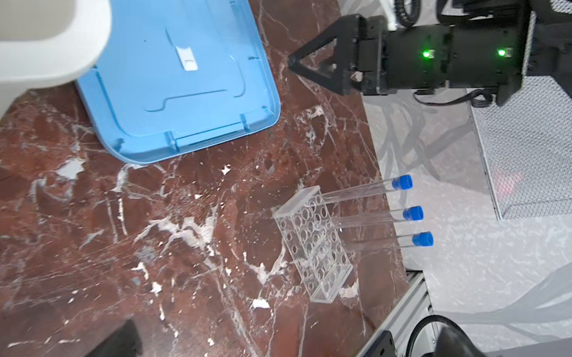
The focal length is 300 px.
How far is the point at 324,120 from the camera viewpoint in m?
0.547

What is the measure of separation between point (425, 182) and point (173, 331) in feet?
1.939

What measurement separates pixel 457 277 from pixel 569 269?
0.190m

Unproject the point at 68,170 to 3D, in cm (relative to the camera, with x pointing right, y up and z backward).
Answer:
(-18.3, 0.7, -25.5)

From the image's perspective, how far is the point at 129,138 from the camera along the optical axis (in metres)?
0.292

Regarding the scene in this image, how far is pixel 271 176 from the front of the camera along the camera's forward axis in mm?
428

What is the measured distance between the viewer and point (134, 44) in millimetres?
308

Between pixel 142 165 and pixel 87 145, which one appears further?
pixel 142 165

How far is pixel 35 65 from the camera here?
0.108 m

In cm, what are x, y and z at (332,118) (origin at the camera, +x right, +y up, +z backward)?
(8.6, 10.6, -56.7)

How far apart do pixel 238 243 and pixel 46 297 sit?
0.604ft

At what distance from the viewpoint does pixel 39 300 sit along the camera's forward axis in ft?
0.749

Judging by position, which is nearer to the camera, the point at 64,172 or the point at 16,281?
the point at 16,281

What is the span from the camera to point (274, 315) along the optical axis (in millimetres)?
389

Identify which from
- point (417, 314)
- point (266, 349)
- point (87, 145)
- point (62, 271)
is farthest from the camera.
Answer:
point (417, 314)

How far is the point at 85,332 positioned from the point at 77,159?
0.434 ft

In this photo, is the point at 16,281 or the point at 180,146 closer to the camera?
the point at 16,281

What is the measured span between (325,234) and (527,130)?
367mm

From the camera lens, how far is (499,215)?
50.9cm

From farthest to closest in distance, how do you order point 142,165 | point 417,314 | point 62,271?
point 417,314
point 142,165
point 62,271

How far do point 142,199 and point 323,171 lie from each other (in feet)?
0.994

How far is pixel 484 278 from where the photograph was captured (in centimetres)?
64.5

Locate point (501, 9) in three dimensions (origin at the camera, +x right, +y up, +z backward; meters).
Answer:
(0.176, 0.130, -0.248)
